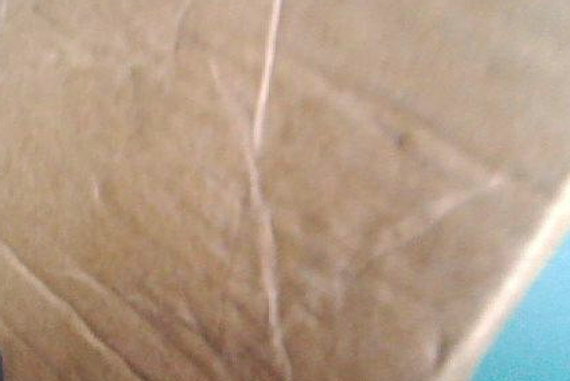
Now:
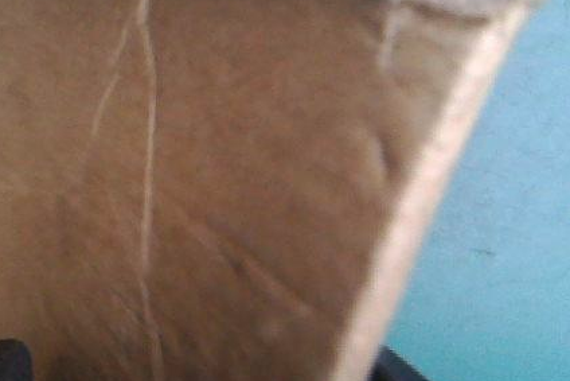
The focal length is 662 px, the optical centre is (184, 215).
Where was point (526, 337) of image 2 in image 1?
out of view
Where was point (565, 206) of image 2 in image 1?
out of view
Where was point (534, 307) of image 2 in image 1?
out of view
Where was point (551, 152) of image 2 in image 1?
out of view
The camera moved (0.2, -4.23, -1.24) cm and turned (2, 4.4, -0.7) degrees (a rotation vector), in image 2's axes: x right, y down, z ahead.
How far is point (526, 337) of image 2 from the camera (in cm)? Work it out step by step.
Same point in image 1: out of view, so can't triangulate
Depth ≈ 18.8 cm
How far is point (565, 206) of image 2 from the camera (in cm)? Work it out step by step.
Same point in image 1: out of view, so can't triangulate
Depth ≈ 17.8 cm
